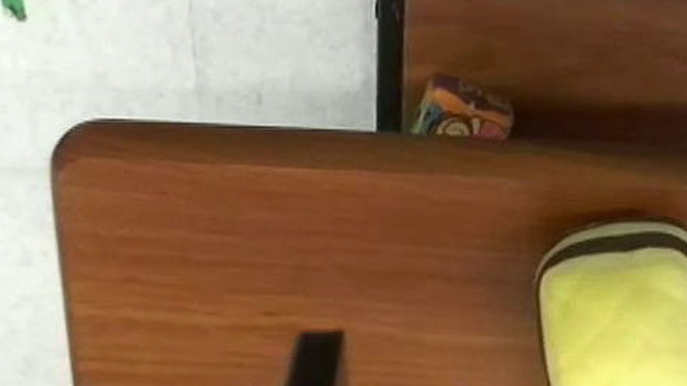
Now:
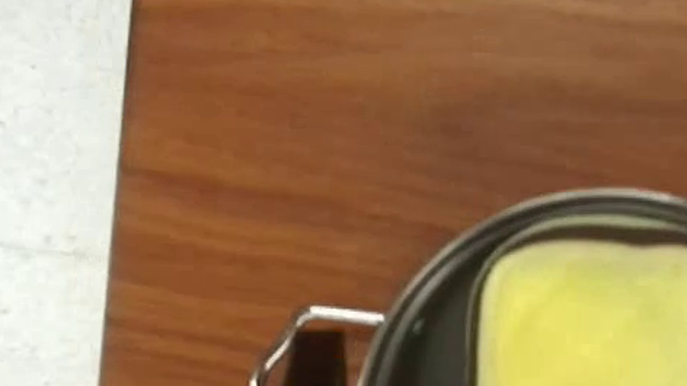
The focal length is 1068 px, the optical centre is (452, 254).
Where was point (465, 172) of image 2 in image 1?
out of view
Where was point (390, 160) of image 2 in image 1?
out of view
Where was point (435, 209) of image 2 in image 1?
out of view
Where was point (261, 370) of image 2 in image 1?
out of view
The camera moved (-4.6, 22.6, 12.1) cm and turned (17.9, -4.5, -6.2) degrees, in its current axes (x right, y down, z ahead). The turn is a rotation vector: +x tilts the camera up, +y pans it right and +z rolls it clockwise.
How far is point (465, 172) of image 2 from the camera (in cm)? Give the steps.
Match in image 1: out of view, so can't triangulate
Depth ≈ 23.8 cm
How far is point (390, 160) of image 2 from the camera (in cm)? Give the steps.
Match in image 1: out of view, so can't triangulate
Depth ≈ 24.0 cm
